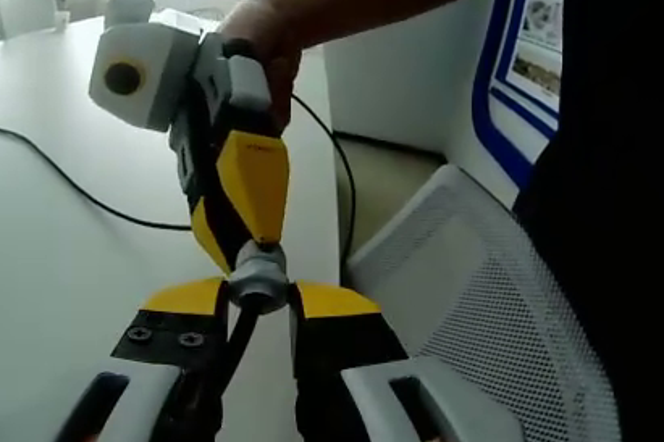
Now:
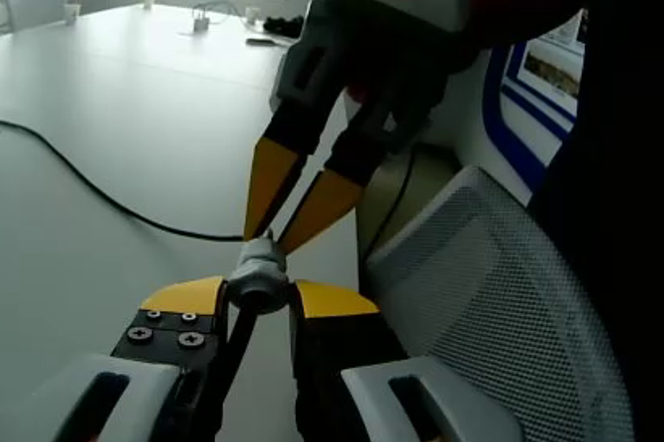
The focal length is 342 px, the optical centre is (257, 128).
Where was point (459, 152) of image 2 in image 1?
[447, 151]
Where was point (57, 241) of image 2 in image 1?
[46, 243]
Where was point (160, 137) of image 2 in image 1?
[148, 143]
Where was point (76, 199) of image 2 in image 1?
[65, 203]
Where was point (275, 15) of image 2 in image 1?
hidden
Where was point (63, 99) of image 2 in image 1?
[53, 105]
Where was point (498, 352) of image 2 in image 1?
[481, 348]
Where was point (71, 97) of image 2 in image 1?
[61, 104]
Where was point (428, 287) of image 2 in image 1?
[411, 286]
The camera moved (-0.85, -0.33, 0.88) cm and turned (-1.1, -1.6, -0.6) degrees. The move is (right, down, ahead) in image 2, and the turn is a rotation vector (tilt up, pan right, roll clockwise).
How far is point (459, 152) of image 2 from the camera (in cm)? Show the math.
Match in image 1: (447, 151)
Lens distortion: too large to triangulate
Depth ≈ 217.6 cm
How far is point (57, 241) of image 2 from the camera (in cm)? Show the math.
Match in image 1: (46, 243)
Lens distortion: too large to triangulate
Depth ≈ 30.2 cm
